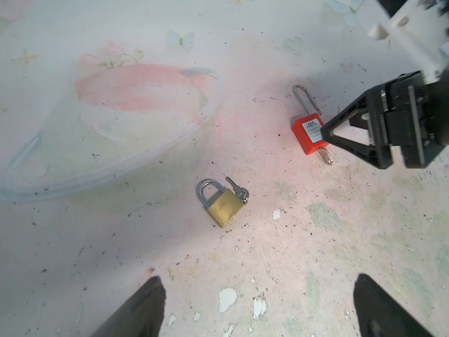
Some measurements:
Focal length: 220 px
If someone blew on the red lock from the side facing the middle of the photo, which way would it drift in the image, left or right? right
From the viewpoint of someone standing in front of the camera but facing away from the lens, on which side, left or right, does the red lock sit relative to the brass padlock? right
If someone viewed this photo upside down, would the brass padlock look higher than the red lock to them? yes
